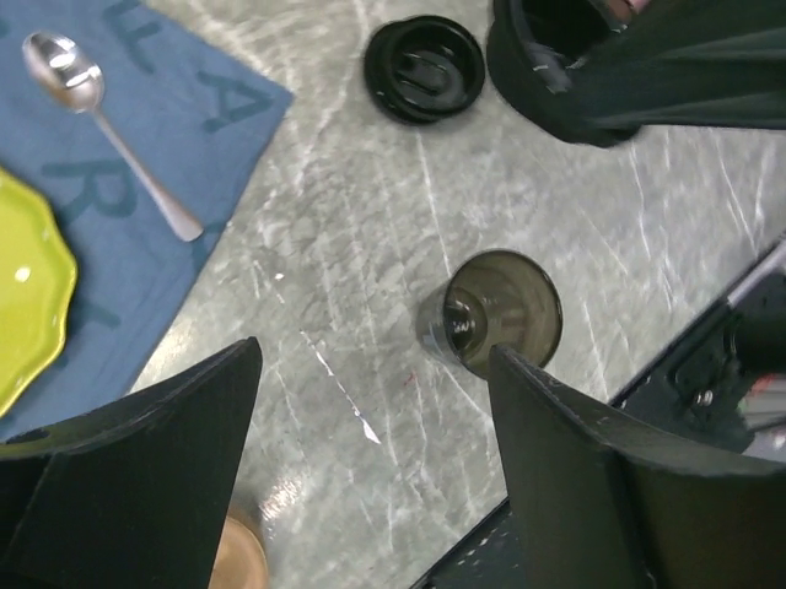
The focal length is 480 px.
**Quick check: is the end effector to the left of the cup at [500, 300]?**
yes

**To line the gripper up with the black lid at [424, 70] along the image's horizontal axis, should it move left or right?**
right

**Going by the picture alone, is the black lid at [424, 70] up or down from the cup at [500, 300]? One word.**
up

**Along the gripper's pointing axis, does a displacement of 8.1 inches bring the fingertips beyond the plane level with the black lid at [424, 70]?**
no

